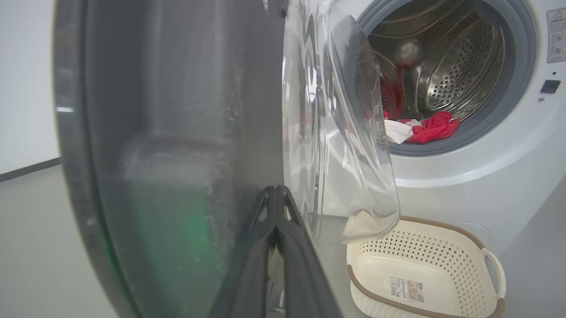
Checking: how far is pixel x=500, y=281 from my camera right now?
362 millimetres
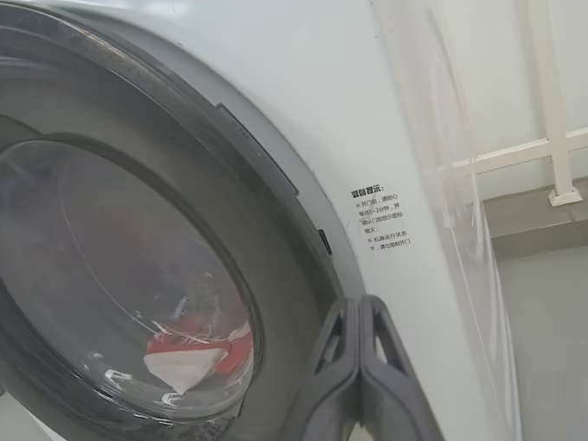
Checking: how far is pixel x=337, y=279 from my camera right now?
259 millimetres
